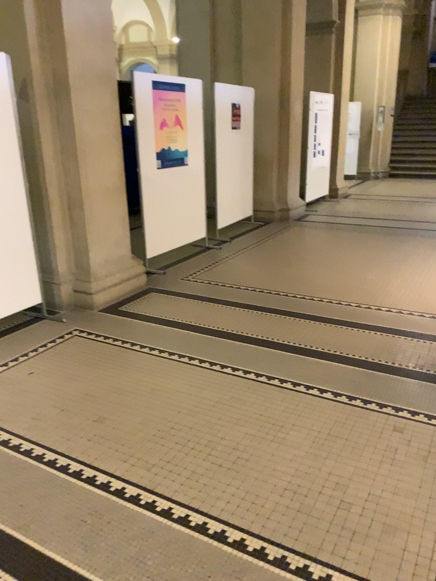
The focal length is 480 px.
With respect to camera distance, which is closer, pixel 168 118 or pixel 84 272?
pixel 84 272

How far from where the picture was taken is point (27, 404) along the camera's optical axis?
8.77 feet

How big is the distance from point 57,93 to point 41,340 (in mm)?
1851

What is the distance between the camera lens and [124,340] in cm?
347

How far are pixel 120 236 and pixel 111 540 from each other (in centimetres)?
293

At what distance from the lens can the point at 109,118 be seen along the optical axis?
4.00 metres

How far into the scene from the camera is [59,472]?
214 centimetres

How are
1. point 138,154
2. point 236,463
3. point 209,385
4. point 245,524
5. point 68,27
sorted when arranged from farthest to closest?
point 138,154, point 68,27, point 209,385, point 236,463, point 245,524

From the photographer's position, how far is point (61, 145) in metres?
3.75

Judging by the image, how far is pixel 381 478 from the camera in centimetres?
204

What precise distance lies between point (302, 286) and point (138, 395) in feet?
7.30

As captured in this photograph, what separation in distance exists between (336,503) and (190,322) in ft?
6.79

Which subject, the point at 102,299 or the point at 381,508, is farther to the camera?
the point at 102,299

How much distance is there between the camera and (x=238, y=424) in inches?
96.7

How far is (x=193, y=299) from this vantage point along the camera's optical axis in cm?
428

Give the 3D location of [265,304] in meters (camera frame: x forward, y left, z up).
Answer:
(4.08, -0.41, -0.17)

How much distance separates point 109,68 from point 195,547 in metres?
3.57

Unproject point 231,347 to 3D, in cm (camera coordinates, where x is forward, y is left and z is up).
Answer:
(333, -10, -44)

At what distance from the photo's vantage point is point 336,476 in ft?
6.77

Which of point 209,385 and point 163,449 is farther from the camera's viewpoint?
point 209,385

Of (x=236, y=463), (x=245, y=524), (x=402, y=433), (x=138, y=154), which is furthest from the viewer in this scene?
(x=138, y=154)

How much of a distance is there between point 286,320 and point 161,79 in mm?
2839

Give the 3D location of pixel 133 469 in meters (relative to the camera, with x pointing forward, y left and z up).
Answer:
(2.14, 0.37, -0.82)
